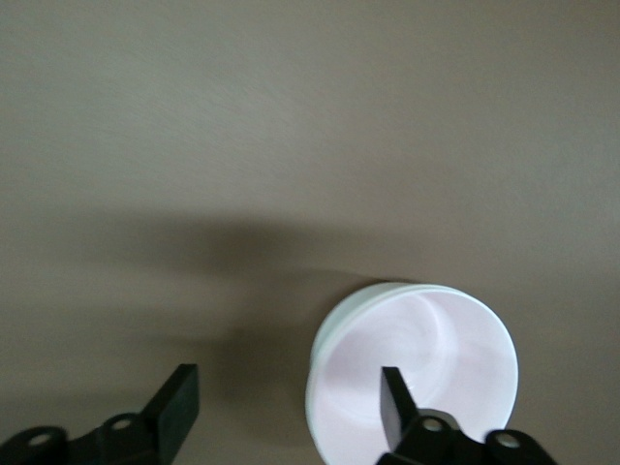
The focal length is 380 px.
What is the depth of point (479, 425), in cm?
22.0
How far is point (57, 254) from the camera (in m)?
0.198
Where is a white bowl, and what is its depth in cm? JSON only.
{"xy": [450, 348], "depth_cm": 22.9}
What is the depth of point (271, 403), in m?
0.237
